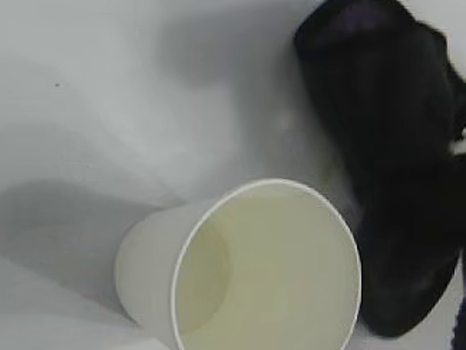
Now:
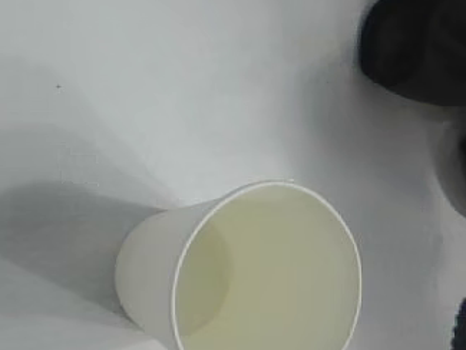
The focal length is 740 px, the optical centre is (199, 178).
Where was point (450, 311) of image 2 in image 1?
[448, 310]
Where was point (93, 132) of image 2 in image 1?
[93, 131]
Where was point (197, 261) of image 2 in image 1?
[196, 260]
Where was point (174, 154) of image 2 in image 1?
[173, 152]
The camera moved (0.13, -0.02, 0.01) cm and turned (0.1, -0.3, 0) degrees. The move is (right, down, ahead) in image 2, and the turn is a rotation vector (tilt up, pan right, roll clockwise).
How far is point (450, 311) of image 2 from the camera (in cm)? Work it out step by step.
Match in image 1: (448, 310)
Lens distortion: small
With the camera's turn undone = (448, 310) rotated by (-0.1, 0.3, 0) degrees = (452, 312)
Disparity in x = 452 − 450 = 2 px, too small to triangulate
Depth by eye ≈ 38.3 cm
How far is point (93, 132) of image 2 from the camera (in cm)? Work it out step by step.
Match in image 1: (93, 131)
Lens distortion: small
With the camera's turn undone = (93, 131) rotated by (-0.1, 0.3, 0) degrees = (97, 132)
Disparity in x = 97 − 93 = 4 px, too small to triangulate
Depth by eye ≈ 30.0 cm
